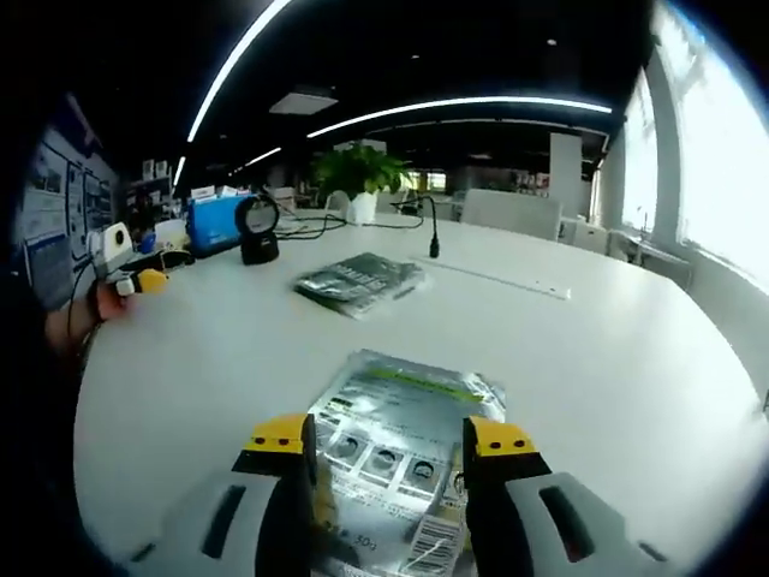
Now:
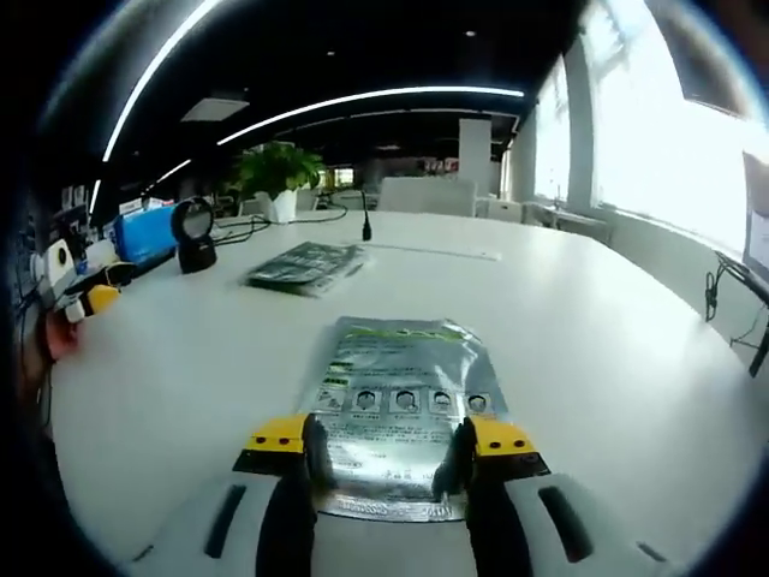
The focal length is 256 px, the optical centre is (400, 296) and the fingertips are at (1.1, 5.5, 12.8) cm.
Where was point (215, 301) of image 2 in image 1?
[260, 301]
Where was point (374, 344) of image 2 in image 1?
[383, 389]
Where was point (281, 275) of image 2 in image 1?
[326, 288]
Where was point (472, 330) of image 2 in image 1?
[501, 392]
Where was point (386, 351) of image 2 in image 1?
[390, 401]
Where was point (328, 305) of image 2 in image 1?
[362, 330]
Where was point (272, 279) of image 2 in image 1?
[316, 290]
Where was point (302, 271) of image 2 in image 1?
[348, 286]
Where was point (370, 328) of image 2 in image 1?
[387, 369]
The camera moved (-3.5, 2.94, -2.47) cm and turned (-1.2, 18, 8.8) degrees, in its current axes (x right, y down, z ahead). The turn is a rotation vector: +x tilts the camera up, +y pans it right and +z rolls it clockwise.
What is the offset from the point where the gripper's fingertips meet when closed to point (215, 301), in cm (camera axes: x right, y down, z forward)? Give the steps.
Match in image 1: (260, 301)
Lens distortion: too large to triangulate
Depth ≈ 25.0 cm
Right of the camera ≈ -22.4 cm
Down from the camera ≈ 0.6 cm
From the fingertips = (right, down, depth) - fingertips = (-22.4, 0.6, 25.0) - (1.1, 5.5, 12.8) = (-23.5, -4.9, 12.2) cm
Is that point where the fingertips would close? no
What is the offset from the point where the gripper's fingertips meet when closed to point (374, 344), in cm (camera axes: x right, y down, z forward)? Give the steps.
Match in image 1: (383, 389)
Lens distortion: small
With the camera's turn undone = (383, 389) rotated by (1.2, -18, -8.8) degrees = (314, 397)
Disparity in x = 314 - 374 = -60 px
Pixels from centre = 314 - 400 = -86 px
Depth = (focal length * move right - pixels from centre * move ahead) / disparity = (256 * (-3.5) - (-86) * (-2.47)) / (-60) = (-896 - 212.42) / (-60) = -1108.42 / (-60) = 18.5 cm
Right of the camera = (x - centre x) * depth / focal length = (374 - 400) * 18.5 / 256 = -1.9 cm
Down from the camera = (y - centre y) * depth / focal length = (344 - 296) * 18.5 / 256 = 3.5 cm
From the fingertips = (right, down, depth) - fingertips = (-1.9, 3.5, 18.5) - (1.1, 5.5, 12.8) = (-3.0, -2.0, 5.7) cm
Is that point where the fingertips would close? no
